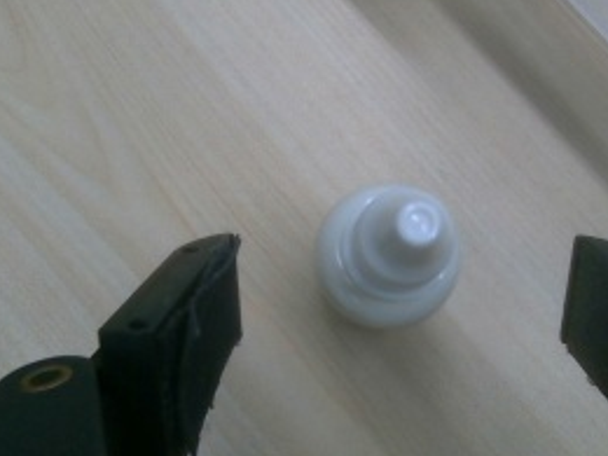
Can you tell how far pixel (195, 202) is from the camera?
Approximately 15.7 cm.
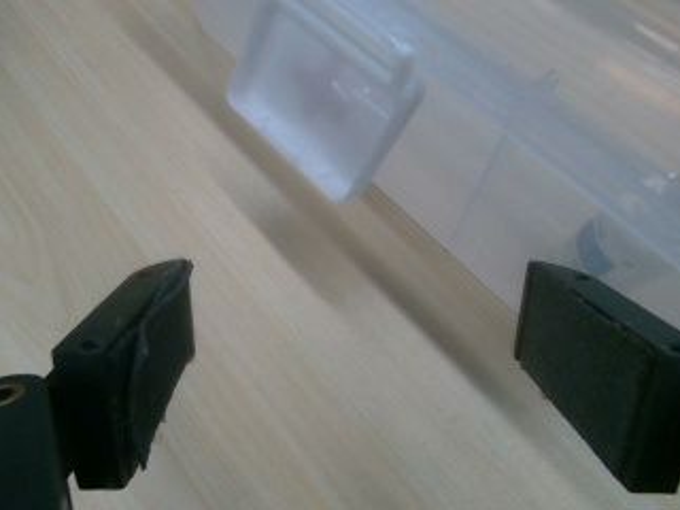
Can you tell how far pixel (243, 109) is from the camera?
Approximately 17.6 cm.
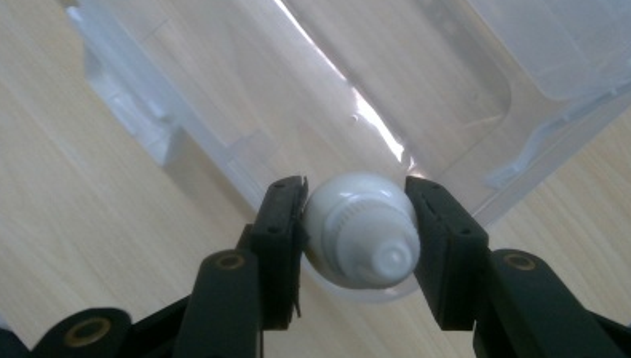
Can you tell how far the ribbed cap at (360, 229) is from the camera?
Approximately 7.6 cm.
